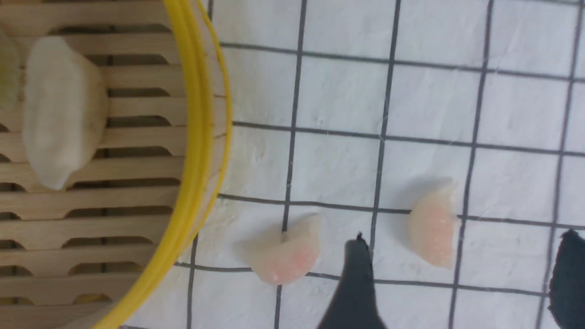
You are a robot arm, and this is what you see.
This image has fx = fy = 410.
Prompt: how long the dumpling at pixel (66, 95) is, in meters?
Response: about 0.060 meters

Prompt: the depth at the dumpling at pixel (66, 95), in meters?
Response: about 0.170 meters

